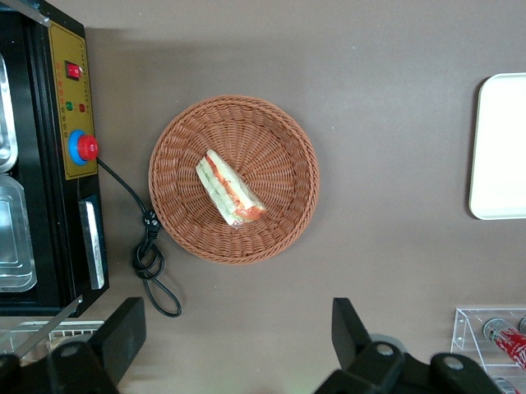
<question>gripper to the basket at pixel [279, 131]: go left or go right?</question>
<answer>Right, that's it.</answer>
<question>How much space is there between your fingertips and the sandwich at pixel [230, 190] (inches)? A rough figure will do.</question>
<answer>That's about 14 in.</answer>
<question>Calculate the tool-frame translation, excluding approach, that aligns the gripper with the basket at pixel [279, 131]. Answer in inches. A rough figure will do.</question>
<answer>It's 2 in right and 4 in up.</answer>
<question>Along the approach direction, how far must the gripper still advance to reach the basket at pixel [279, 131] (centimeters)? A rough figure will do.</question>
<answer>That'd be 41 cm.</answer>
